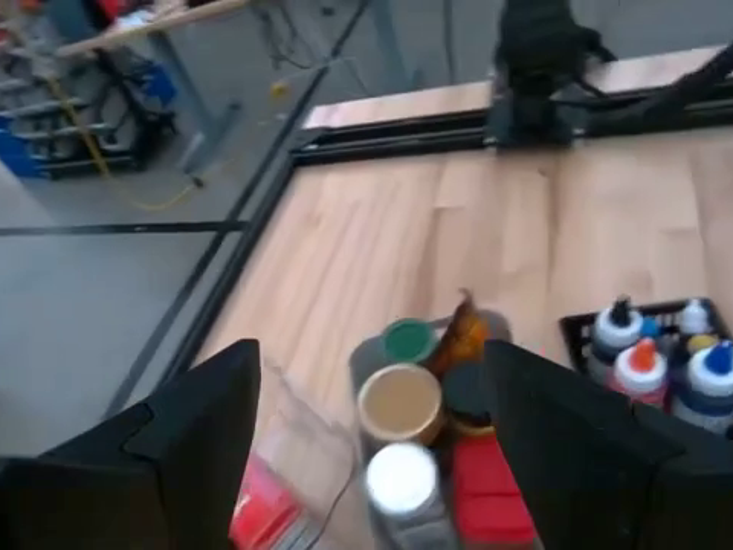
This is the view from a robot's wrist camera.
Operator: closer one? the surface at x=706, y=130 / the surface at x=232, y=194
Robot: the surface at x=706, y=130
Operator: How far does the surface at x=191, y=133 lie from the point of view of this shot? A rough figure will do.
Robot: 3.1 metres
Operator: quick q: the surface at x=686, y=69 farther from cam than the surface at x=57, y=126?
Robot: nope
